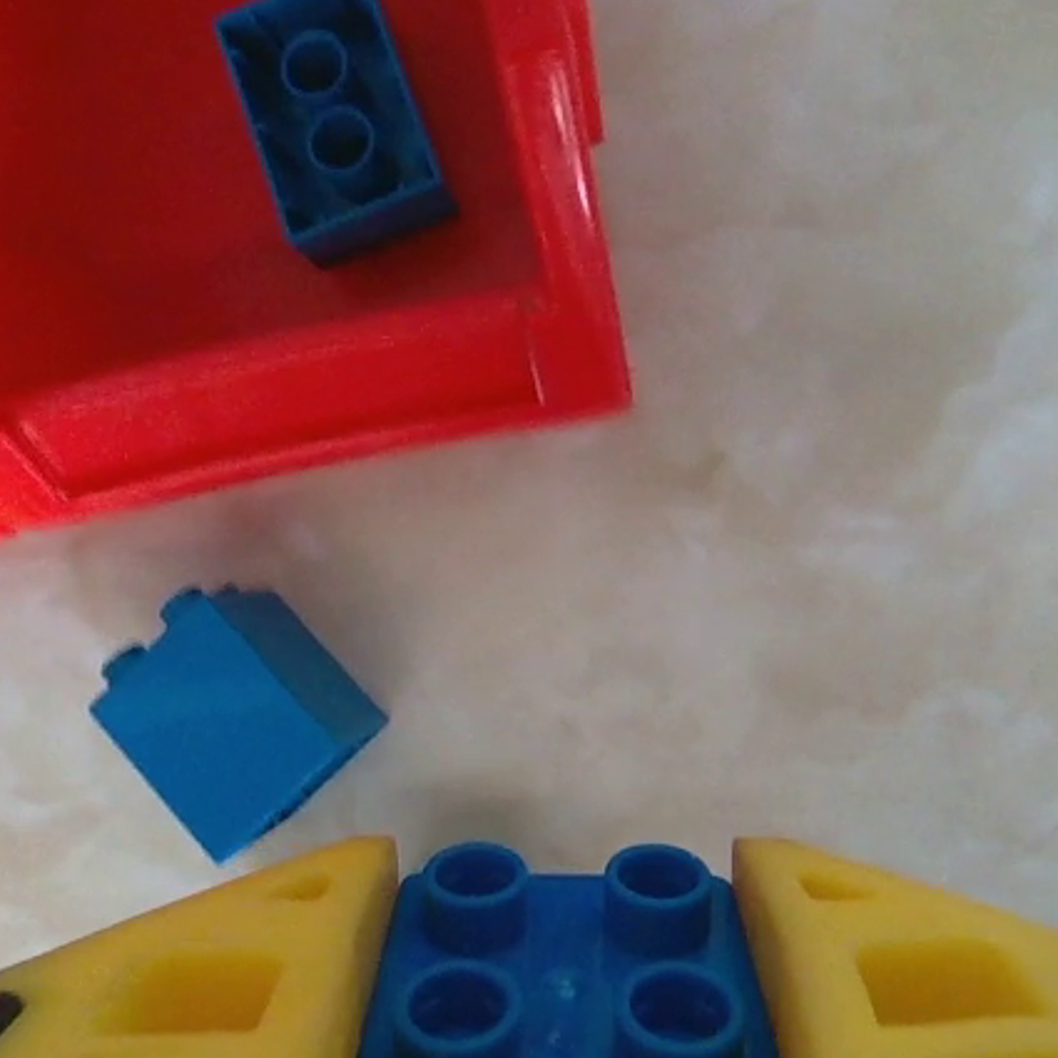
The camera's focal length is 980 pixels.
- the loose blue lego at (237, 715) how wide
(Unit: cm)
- approximately 4.2cm
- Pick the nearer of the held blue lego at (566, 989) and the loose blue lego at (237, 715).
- the held blue lego
